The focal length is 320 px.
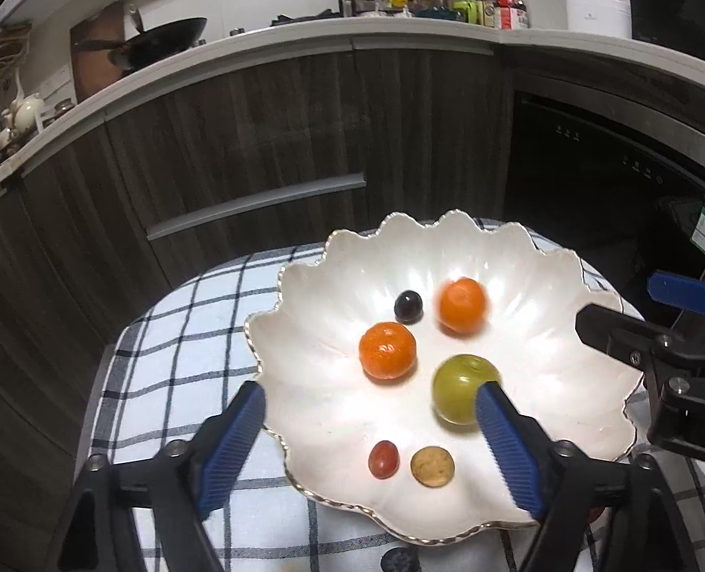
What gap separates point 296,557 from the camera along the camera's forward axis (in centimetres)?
14.0

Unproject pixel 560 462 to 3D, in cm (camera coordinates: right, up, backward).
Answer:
(5.3, -4.5, -5.9)

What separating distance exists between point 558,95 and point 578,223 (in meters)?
0.289

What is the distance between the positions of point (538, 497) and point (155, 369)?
325 millimetres

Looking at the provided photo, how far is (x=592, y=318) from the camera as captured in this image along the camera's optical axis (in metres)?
0.101

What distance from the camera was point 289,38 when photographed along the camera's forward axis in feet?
1.582

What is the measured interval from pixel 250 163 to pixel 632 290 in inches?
33.70

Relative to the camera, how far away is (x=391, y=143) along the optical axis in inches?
27.59

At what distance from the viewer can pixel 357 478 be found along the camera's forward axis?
162 mm

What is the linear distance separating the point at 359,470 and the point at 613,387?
0.588 ft

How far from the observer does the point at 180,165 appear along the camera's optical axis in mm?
612

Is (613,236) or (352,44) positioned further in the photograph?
(352,44)

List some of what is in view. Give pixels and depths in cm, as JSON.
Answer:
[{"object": "scalloped dish", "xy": [554, 270], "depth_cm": 24.1}, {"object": "green fruit", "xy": [459, 396], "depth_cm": 16.9}]

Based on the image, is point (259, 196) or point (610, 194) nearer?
point (610, 194)

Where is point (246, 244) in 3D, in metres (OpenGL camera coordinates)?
(-0.273, 0.107, -0.779)

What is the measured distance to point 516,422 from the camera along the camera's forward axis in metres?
0.081

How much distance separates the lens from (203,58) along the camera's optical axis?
461 millimetres

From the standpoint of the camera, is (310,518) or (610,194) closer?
(310,518)
